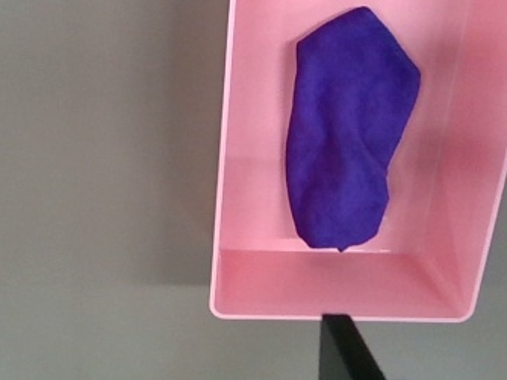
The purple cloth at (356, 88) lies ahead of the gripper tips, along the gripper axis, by 0.377 m.
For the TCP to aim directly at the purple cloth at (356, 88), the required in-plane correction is 0.164 m right and 0.039 m up.
